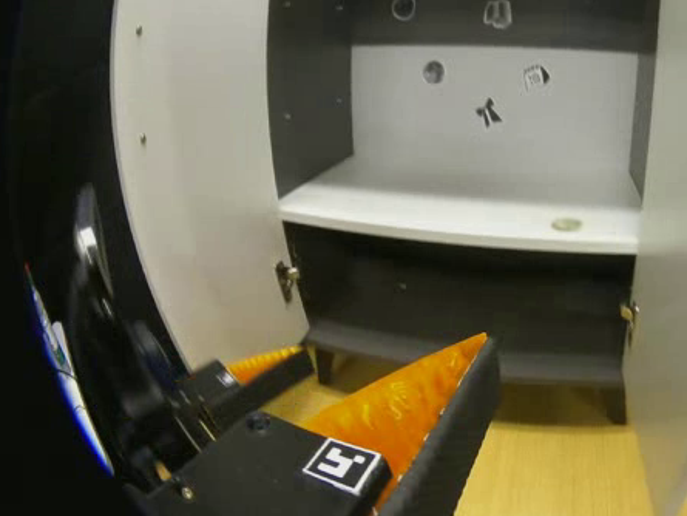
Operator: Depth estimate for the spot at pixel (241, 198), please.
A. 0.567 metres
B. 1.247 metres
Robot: A
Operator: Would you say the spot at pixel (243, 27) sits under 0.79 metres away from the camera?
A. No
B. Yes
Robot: B
